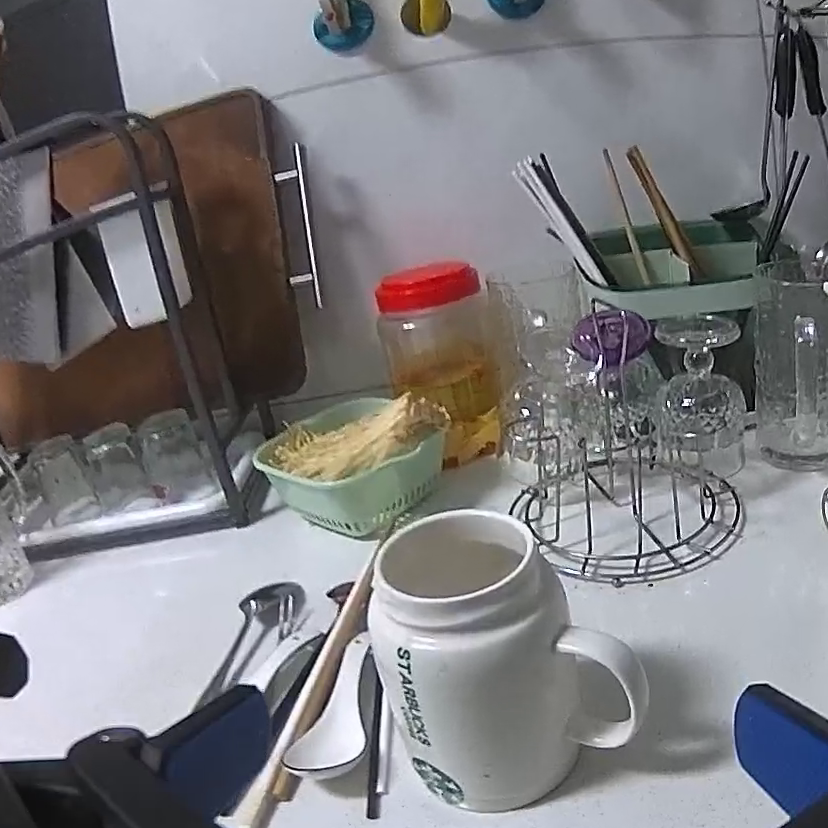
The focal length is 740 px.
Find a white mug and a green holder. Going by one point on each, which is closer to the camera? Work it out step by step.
White mug: pixel (483, 672), depth: about 29.0 cm
Green holder: pixel (668, 272), depth: about 61.8 cm
Depths: 29.0 < 61.8
Closer to the camera: white mug
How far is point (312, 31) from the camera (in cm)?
56.0
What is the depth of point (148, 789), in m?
0.072
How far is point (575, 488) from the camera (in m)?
0.585
